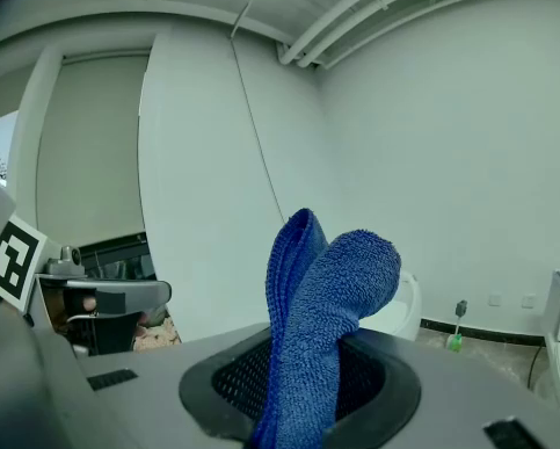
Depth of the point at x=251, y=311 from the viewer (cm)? About 109.6 cm
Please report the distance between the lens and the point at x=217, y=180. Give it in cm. About 108.3 cm
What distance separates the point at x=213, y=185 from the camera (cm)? About 107.0 cm
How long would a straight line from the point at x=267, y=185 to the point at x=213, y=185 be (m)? About 0.372 m
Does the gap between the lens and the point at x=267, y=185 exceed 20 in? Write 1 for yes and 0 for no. 1
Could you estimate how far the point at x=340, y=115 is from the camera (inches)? About 61.3 in
